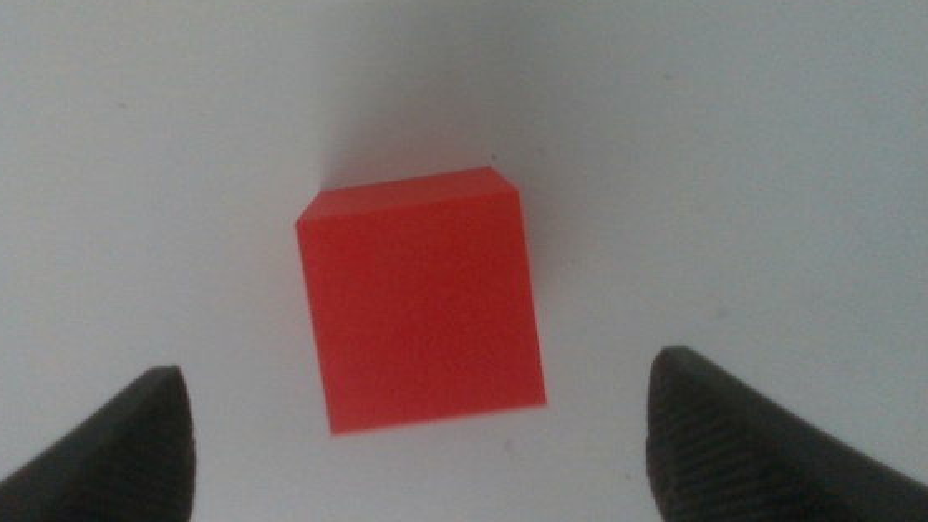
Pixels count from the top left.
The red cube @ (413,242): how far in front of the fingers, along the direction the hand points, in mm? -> 48 mm
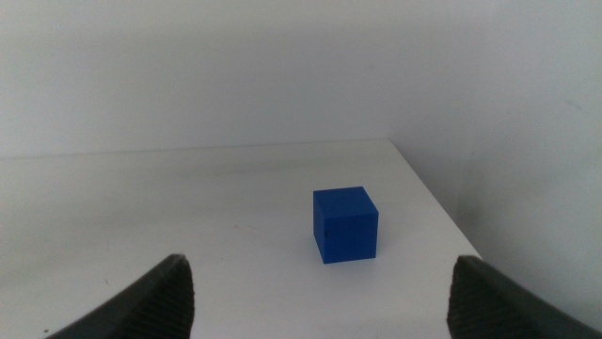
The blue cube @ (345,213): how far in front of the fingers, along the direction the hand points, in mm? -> 246 mm
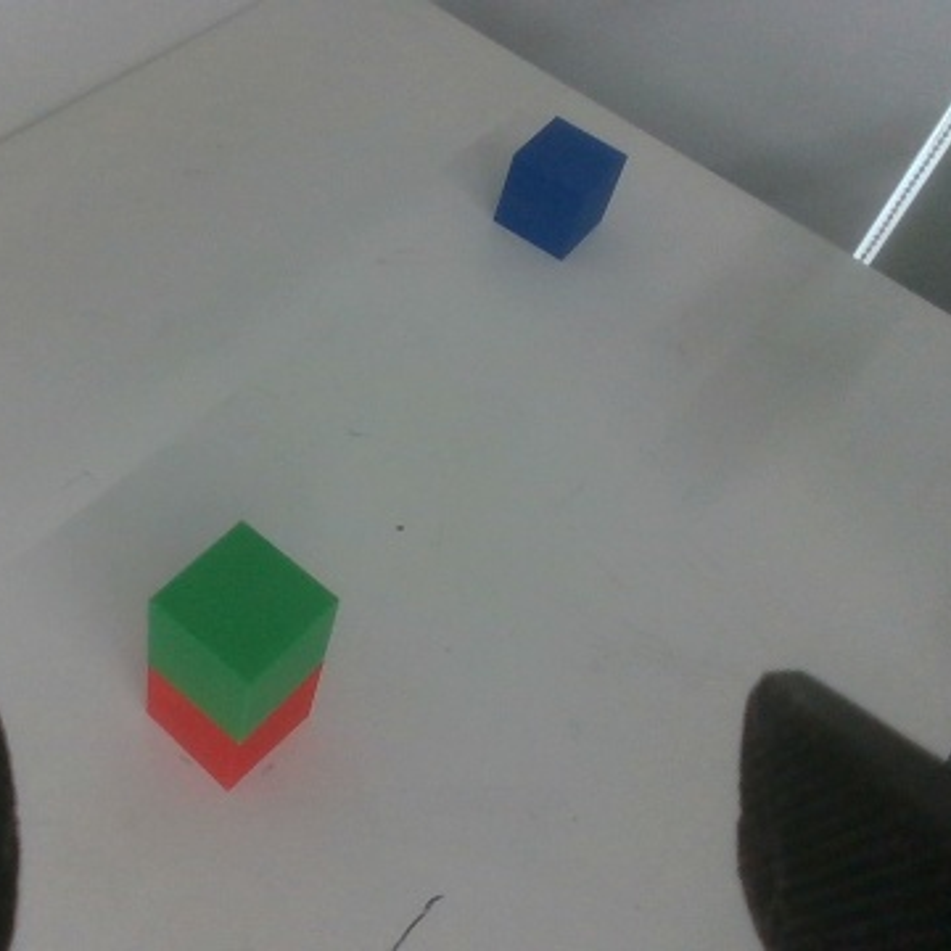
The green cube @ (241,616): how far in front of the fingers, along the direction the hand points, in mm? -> 272 mm
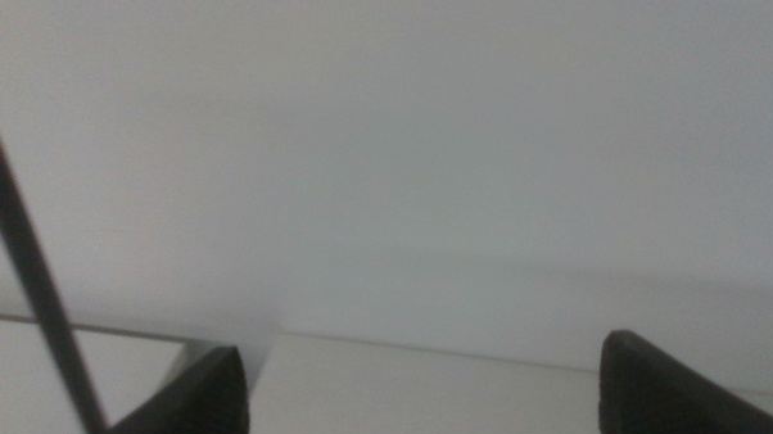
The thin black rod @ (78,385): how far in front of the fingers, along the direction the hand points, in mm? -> 261 mm
